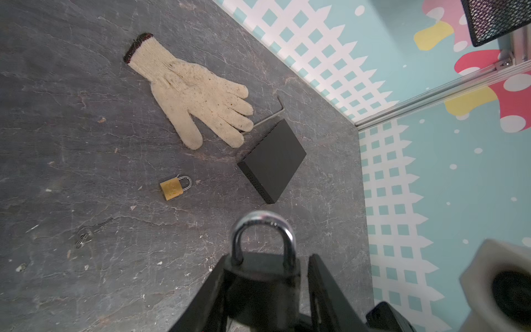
Q: If a robot misplaced the black padlock near (262, 277) onto the small brass padlock near (172, 188)'s location, which direction in the image fixes it, right or left?
A: Right.
Q: Does `assert z(the black padlock near (262, 277)) <= z(the cream knitted glove near (189, 91))` pass, with z the distance along the camera's optical axis?
A: Yes.
Q: To find the small brass padlock near (172, 188) in a copy of this photo rotated 180 degrees, should you look on the left or right?
A: Right.
